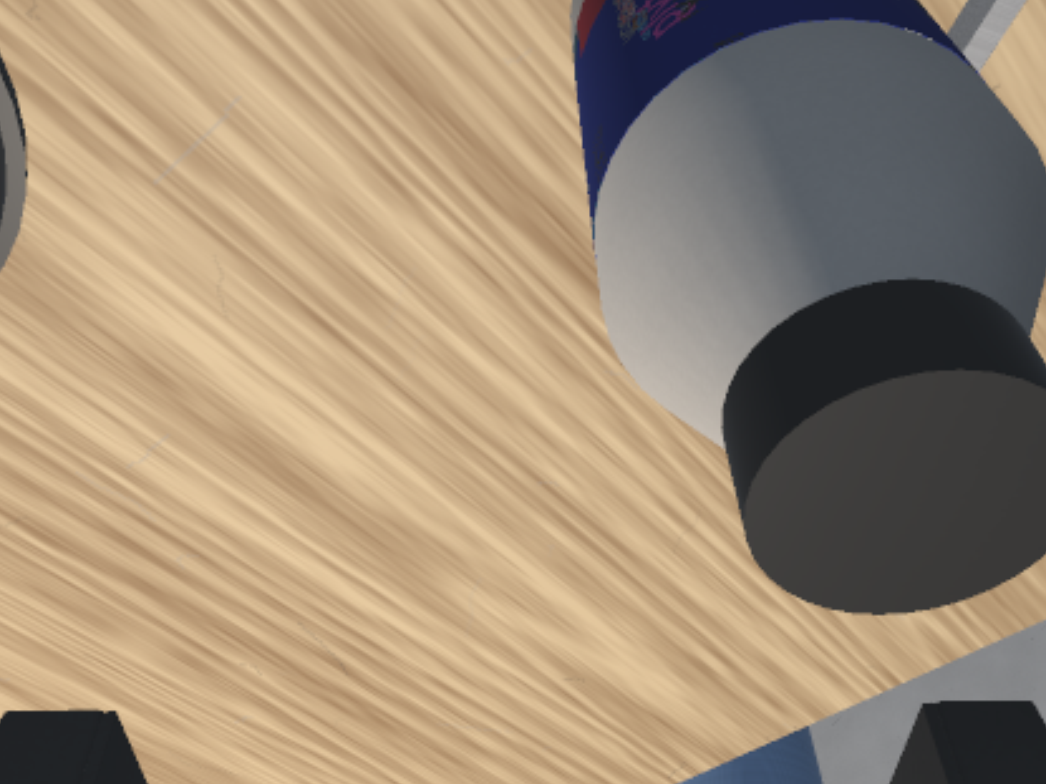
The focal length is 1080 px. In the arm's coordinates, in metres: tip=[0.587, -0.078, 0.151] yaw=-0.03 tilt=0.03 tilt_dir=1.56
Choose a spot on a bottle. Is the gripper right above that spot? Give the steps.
Bottle: at (822, 243)
Where the gripper would land: (516, 170)
Gap right in the image: about 0.028 m
Gap up in the image: about 0.045 m (as if seen from straight overhead; perspective puts the point's pixel below the landing spot)
Image right, in the arm's axes = (cos(yaw), sin(yaw)) = (cos(-0.03), sin(-0.03)) = (1.000, -0.030)
Image up, in the arm's axes = (-sin(yaw), cos(yaw)) = (0.030, 1.000)
Move = gap right * image right + gap up * image up = 0.028 * (1.000, -0.030) + 0.045 * (0.030, 1.000) = (0.029, 0.044) m
Goal = tip + move = (0.587, -0.078) + (0.029, 0.044) = (0.616, -0.034) m
Length of the move = sqrt(0.029^2 + 0.044^2) = 0.053 m
Lined up (within 0.02 m)? 0.053 >= 0.02, so no
